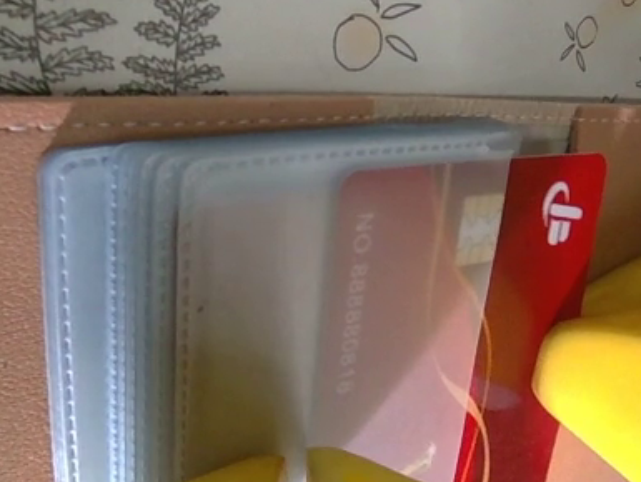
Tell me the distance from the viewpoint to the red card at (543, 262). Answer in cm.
11.1 cm
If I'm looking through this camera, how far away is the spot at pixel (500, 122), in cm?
10.6 cm
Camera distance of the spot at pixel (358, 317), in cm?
9.1 cm
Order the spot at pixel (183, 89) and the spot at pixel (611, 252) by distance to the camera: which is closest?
The spot at pixel (183, 89)
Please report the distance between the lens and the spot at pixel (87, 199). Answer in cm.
7.0 cm
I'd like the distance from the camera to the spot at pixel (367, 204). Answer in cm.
8.5 cm
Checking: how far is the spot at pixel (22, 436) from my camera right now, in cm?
8.0 cm
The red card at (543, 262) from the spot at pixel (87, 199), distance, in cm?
7.5 cm
